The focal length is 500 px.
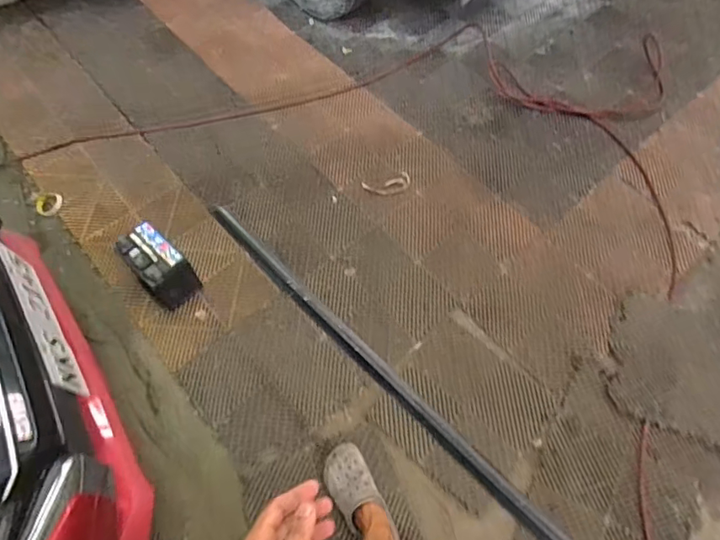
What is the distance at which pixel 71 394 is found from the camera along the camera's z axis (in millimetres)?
1005

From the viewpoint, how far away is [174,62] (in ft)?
6.850

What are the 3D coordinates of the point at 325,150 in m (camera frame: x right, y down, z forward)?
(-0.129, -0.445, 1.878)

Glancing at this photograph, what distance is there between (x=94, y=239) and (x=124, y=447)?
31.70 inches

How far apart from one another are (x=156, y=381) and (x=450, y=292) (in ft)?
3.035

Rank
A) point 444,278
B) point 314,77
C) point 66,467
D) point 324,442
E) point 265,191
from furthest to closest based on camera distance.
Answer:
point 314,77 > point 265,191 > point 444,278 > point 324,442 > point 66,467

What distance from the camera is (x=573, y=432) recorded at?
1.387m

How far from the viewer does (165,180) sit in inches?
71.77

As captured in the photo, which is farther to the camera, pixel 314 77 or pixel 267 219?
pixel 314 77

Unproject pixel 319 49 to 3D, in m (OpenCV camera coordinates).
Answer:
(-0.170, -0.925, 2.105)

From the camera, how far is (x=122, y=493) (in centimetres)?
111.3

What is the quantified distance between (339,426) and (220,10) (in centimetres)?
186.4

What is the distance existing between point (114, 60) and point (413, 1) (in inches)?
51.51

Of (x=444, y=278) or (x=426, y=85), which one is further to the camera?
(x=426, y=85)

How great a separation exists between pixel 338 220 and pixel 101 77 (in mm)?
1193

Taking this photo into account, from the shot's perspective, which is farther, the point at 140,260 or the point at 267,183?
the point at 267,183

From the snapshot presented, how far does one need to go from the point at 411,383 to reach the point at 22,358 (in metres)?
0.923

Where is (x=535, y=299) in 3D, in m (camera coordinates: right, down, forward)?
(0.556, 0.095, 1.576)

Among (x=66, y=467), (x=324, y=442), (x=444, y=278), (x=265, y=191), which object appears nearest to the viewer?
(x=66, y=467)

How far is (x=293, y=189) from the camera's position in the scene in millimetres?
1790

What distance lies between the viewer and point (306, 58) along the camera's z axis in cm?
204.2

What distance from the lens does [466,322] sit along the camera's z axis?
1.538 metres

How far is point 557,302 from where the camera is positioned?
1.567 m
